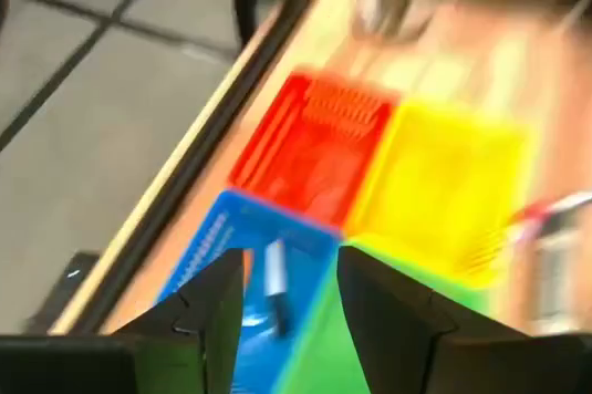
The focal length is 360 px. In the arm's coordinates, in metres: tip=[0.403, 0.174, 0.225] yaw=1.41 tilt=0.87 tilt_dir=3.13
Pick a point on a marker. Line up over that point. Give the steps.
Marker: pixel (276, 284)
Going straight down, the gripper lands at: (318, 351)
Gap right in the image ≈ -0.035 m
Gap up in the image ≈ 0.057 m
Image right, in the arm's axes = (cos(yaw), sin(yaw)) = (cos(1.41), sin(1.41)) = (0.160, 0.987)
Image up, in the arm's axes = (-sin(yaw), cos(yaw)) = (-0.987, 0.160)
Move = gap right · image right + gap up · image up = -0.035 · (0.160, 0.987) + 0.057 · (-0.987, 0.160) = (-0.062, -0.025) m
Target = tip + move = (0.403, 0.174) + (-0.062, -0.025) = (0.341, 0.149) m
Length of the move = √((-0.062)² + (-0.025)²) = 0.067 m
Lined up before the move (within 0.02 m)? 0.067 ≥ 0.02, so no
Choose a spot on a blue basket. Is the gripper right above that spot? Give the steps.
Blue basket: pixel (226, 239)
Going straight down, the gripper lands at: (318, 351)
Gap right in the image ≈ -0.081 m
Gap up in the image ≈ 0.102 m
Image right, in the arm's axes = (cos(yaw), sin(yaw)) = (cos(1.41), sin(1.41)) = (0.160, 0.987)
Image up, in the arm's axes = (-sin(yaw), cos(yaw)) = (-0.987, 0.160)
Move = gap right · image right + gap up · image up = -0.081 · (0.160, 0.987) + 0.102 · (-0.987, 0.160) = (-0.114, -0.064) m
Target = tip + move = (0.403, 0.174) + (-0.114, -0.064) = (0.289, 0.110) m
Length of the move = √((-0.114)² + (-0.064)²) = 0.131 m
Lined up (within 0.02 m)? 0.131 ≥ 0.02, so no
